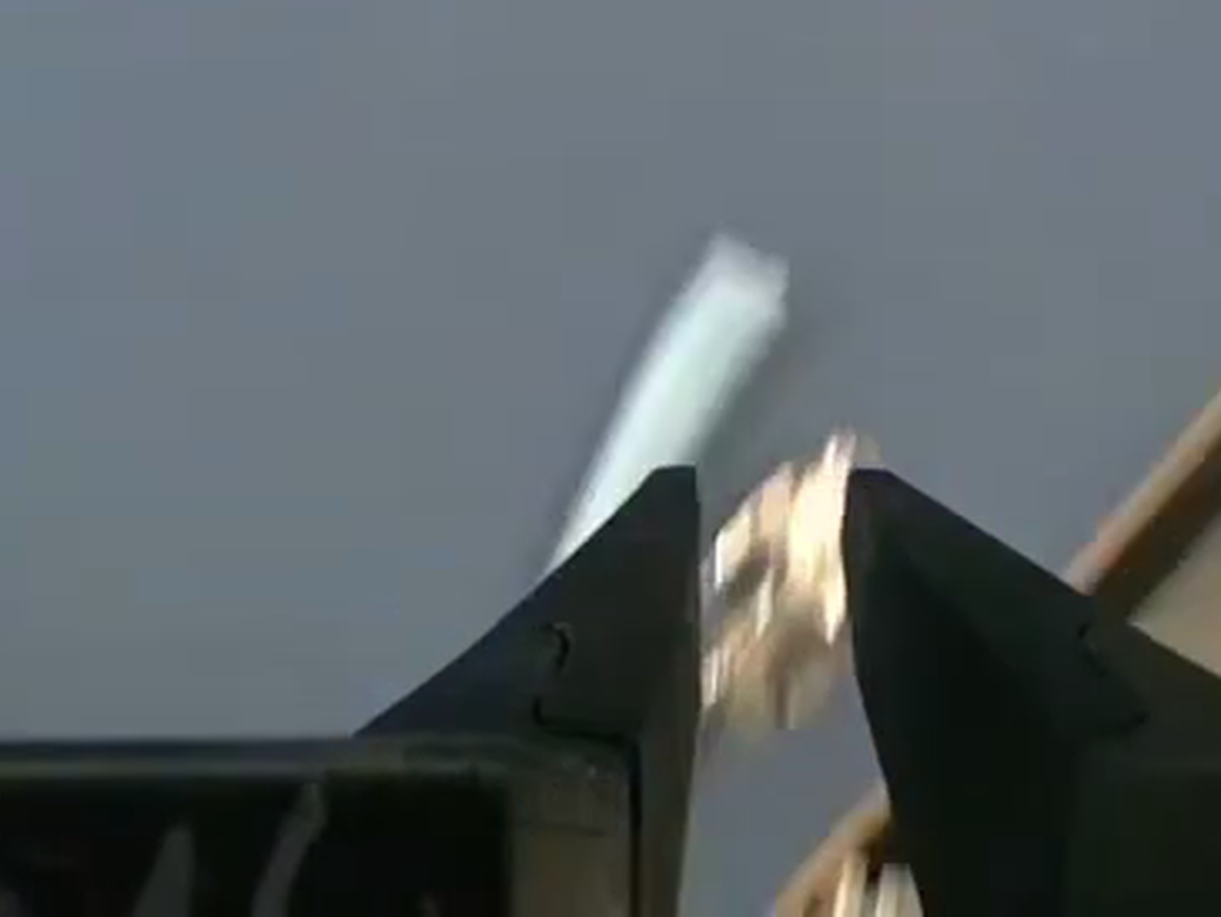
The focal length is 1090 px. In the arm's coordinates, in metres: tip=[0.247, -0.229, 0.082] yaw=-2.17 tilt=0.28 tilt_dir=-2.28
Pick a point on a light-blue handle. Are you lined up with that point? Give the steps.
Light-blue handle: pixel (677, 383)
Where the gripper would land: (598, 253)
Error right in the picture ≈ 0.012 m
Error up in the picture ≈ -0.025 m
Picture right, in the arm's axes = (cos(yaw), sin(yaw)) = (cos(-2.17), sin(-2.17)) = (-0.564, -0.826)
Picture up, in the arm's axes = (-sin(yaw), cos(yaw)) = (0.826, -0.564)
Move = error right × picture right + error up × picture up = 0.012 × (-0.564, -0.826) + (-0.025) × (0.826, -0.564) = (-0.027, 0.004) m
New position = tip + move = (0.247, -0.229) + (-0.027, 0.004) = (0.220, -0.225) m
Length of the move = √((-0.027)² + 0.004²) = 0.027 m
Lined up (within 0.02 m)? 0.027 ≥ 0.02, so no
